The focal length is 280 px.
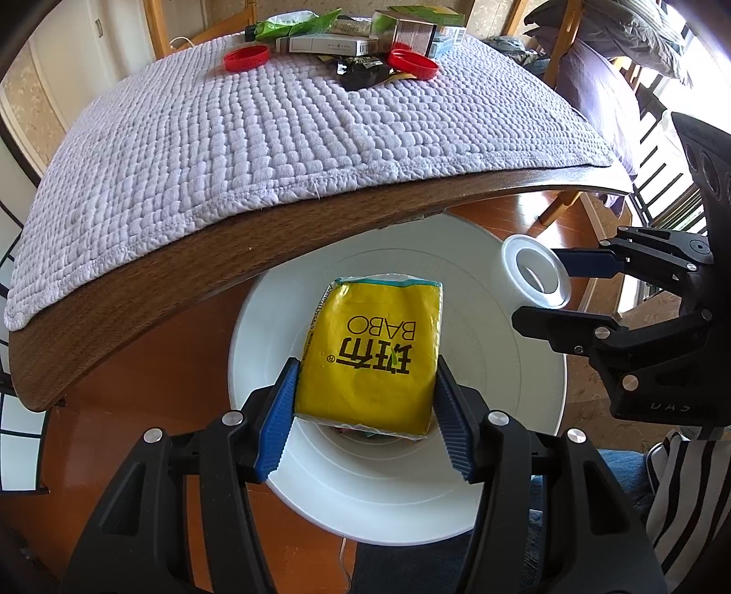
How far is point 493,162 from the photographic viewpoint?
0.519 ft

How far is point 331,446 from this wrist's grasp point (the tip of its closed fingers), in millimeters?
212

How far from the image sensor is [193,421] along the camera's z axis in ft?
1.343

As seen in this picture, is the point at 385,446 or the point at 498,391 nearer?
the point at 498,391

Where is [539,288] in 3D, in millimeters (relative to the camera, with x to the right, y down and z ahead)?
(96, -5, 131)

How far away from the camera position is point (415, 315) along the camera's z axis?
121mm

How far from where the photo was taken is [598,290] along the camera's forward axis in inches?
40.68

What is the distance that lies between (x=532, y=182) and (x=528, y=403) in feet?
0.650

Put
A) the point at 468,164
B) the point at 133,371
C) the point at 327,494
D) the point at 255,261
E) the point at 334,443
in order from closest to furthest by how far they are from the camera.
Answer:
the point at 255,261
the point at 468,164
the point at 327,494
the point at 334,443
the point at 133,371

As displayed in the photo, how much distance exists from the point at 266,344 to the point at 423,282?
131 millimetres

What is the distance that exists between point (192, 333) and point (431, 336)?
497 mm

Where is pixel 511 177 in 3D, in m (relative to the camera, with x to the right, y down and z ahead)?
(0.103, -0.084, 0.163)

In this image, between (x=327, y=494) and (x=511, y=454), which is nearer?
(x=511, y=454)

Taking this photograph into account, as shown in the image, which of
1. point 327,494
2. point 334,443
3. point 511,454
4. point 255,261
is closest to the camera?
point 511,454

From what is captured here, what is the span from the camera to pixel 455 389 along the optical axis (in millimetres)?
91

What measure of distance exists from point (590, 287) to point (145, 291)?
5.371ft

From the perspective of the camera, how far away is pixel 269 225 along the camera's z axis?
128 mm

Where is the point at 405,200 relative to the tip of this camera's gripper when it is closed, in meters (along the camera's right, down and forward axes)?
(0.022, -0.086, 0.011)

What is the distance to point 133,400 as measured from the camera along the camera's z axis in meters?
0.392

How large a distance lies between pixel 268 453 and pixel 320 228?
0.324 ft

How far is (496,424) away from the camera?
70 mm

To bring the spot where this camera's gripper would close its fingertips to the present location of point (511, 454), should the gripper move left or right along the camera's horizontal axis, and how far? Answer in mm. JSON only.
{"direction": "right", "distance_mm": 39}

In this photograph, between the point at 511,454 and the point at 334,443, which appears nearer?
the point at 511,454

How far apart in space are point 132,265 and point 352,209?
0.404 feet

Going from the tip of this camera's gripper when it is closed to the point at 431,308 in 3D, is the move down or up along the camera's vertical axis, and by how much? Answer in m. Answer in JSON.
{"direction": "up", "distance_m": 0.030}

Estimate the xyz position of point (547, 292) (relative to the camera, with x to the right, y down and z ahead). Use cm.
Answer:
(10.1, -0.3, 13.0)

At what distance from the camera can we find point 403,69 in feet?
0.608
